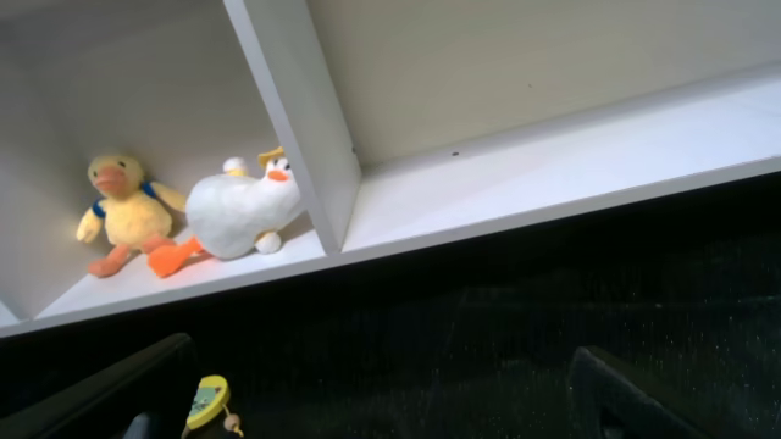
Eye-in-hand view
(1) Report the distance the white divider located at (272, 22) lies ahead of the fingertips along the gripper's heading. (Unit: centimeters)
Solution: 24 centimeters ahead.
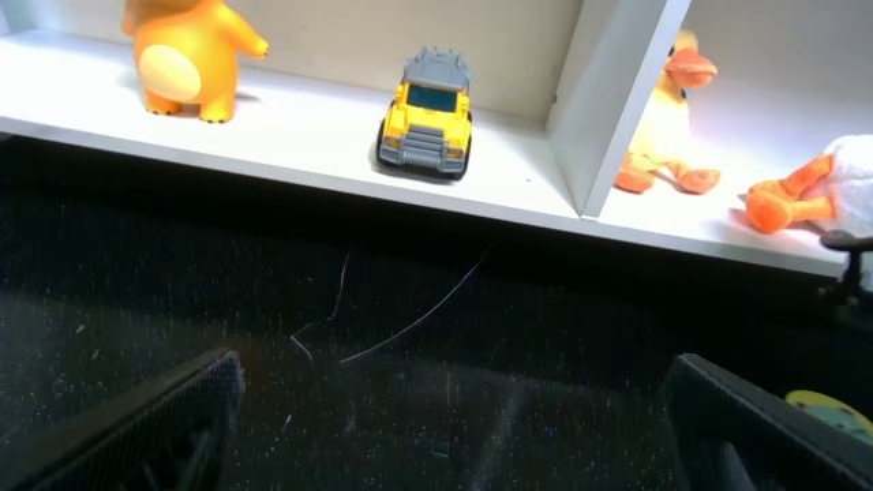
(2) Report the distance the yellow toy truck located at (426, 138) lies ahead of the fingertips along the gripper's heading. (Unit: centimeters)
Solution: 21 centimeters ahead.
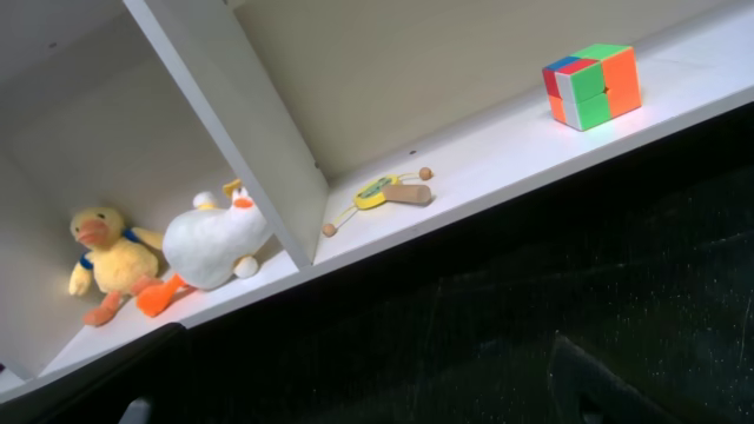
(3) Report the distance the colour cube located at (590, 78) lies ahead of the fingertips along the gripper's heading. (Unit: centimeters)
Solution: 24 centimeters ahead.
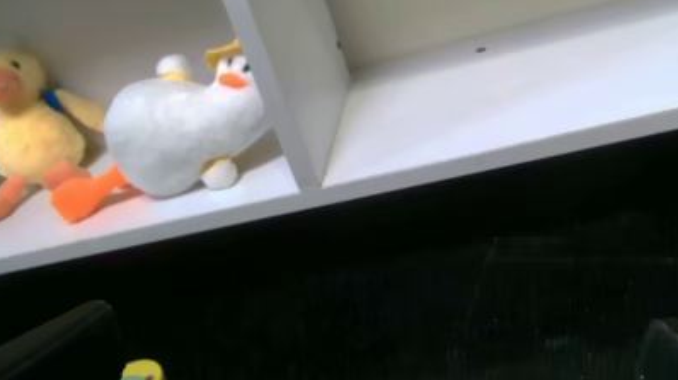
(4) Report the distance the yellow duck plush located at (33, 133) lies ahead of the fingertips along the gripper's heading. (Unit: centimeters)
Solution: 30 centimeters ahead.
